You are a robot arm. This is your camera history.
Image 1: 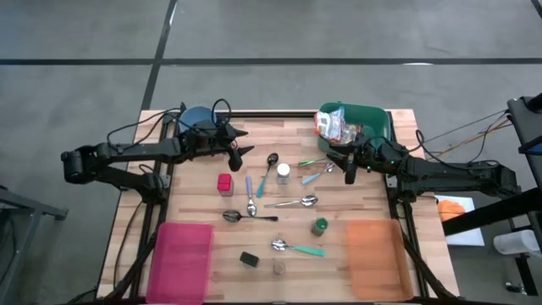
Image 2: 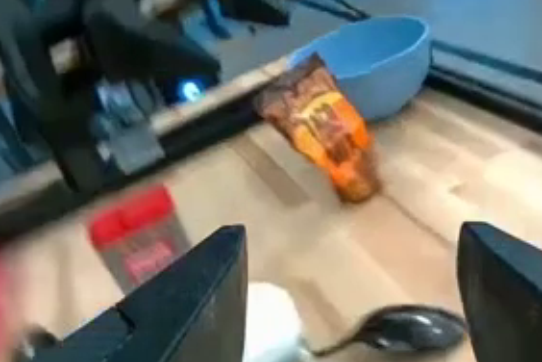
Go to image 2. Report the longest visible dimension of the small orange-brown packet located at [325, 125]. Physically, the small orange-brown packet located at [325, 125] is about 11.9 centimetres in length.
